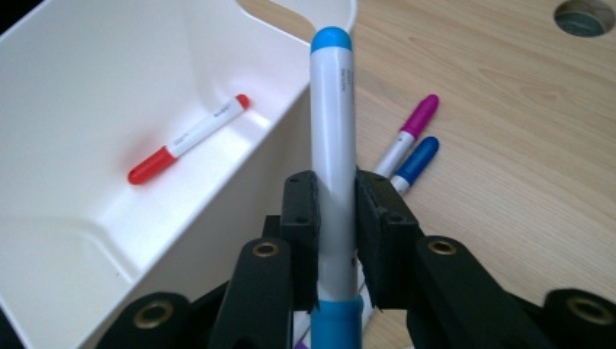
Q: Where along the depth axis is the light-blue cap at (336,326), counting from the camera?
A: I'd estimate 8.8 centimeters.
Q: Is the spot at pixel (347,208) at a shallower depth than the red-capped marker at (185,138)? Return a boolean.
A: True
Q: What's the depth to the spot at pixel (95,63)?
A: That's 23.2 centimeters.
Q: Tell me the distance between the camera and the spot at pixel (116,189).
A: That's 28.9 centimeters.
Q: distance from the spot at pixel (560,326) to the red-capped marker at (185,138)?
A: Around 29.2 centimeters.
